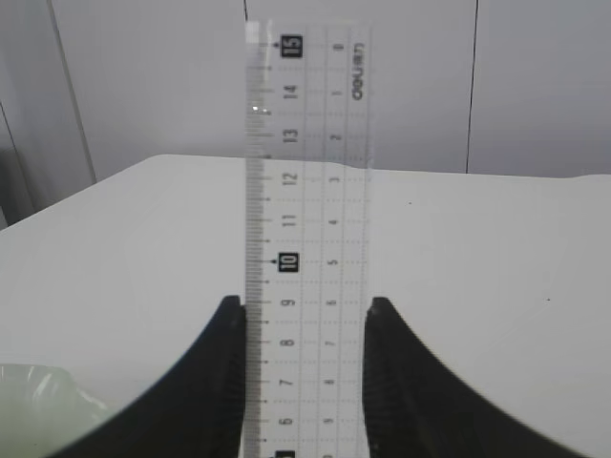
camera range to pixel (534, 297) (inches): 17.4
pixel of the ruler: (305, 239)
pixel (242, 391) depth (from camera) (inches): 3.8
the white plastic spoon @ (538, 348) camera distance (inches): No white plastic spoon visible.
